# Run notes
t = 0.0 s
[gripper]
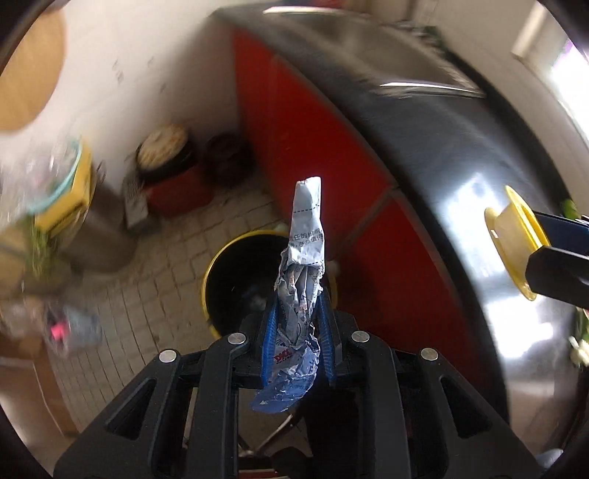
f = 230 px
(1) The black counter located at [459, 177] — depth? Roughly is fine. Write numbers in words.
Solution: Nineteen centimetres.
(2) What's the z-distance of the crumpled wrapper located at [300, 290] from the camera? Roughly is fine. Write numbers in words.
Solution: Ten centimetres.
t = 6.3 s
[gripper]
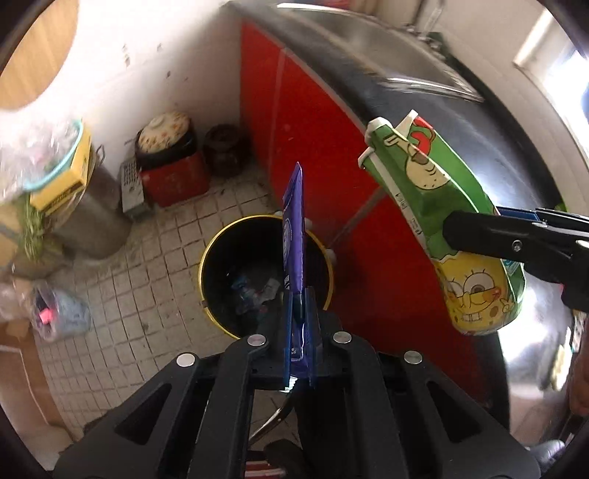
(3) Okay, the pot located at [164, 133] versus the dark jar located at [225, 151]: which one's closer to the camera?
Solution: The pot.
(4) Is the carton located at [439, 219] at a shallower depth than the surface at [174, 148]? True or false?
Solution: True.
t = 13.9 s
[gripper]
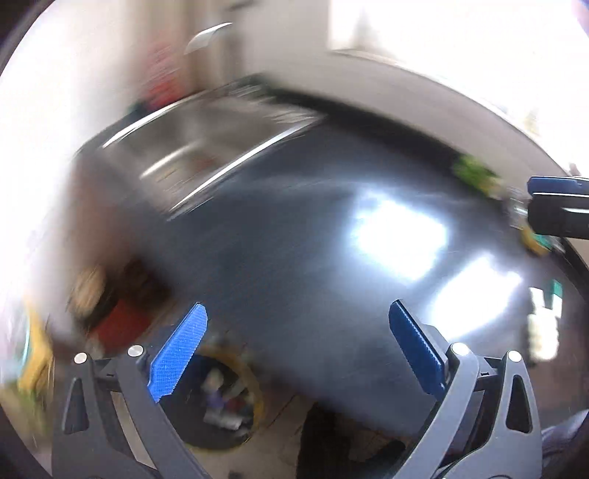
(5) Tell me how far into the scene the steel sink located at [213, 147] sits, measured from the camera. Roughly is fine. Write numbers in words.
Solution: Sixty-six centimetres.
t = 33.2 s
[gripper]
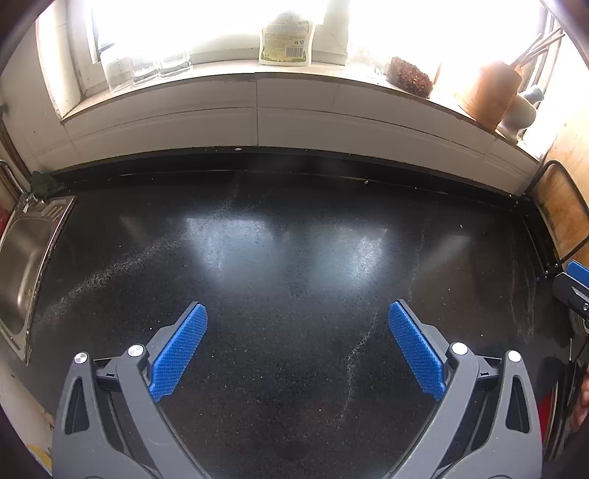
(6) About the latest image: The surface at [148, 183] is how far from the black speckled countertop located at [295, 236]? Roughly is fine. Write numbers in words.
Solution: Thirty centimetres.
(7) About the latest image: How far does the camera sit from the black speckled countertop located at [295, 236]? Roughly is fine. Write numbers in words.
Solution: Thirty-one centimetres.
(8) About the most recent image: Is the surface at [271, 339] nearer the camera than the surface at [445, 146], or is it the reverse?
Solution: The surface at [271, 339].
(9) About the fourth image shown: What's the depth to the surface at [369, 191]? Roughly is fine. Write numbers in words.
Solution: Thirty-seven centimetres.
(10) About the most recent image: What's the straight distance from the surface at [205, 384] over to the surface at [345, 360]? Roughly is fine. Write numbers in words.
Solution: Sixteen centimetres.
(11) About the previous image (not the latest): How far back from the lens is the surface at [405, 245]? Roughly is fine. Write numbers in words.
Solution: Twenty-seven centimetres.
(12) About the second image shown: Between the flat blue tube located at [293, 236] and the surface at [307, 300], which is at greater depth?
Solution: The flat blue tube located at [293, 236].
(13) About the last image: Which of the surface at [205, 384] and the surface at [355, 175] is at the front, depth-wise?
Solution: The surface at [205, 384].
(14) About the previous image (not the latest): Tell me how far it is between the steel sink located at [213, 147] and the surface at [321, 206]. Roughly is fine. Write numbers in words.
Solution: Fifty-three centimetres.
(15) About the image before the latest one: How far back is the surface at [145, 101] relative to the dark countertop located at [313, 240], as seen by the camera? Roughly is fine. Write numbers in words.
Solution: Twenty-nine centimetres.
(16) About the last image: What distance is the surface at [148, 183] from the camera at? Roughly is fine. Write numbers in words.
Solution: Thirty-five centimetres.
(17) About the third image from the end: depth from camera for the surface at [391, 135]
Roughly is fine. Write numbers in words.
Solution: Nine centimetres.
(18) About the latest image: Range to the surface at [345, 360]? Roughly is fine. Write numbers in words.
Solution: Twenty-two centimetres.
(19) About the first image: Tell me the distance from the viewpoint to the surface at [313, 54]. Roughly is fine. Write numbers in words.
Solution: Twenty-five centimetres.
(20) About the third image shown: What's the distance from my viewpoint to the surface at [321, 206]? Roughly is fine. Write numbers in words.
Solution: Thirty centimetres.
